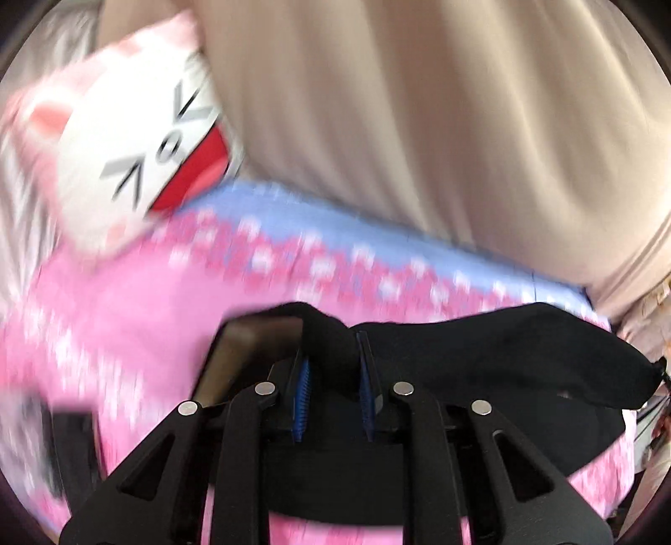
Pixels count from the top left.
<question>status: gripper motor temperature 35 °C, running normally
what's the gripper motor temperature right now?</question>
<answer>35 °C</answer>
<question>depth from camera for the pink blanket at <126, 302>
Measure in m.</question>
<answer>approximately 0.249 meters</answer>
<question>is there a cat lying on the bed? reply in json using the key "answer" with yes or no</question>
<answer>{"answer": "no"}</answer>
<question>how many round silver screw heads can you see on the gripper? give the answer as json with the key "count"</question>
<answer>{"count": 4}</answer>
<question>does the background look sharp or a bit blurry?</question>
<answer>a bit blurry</answer>
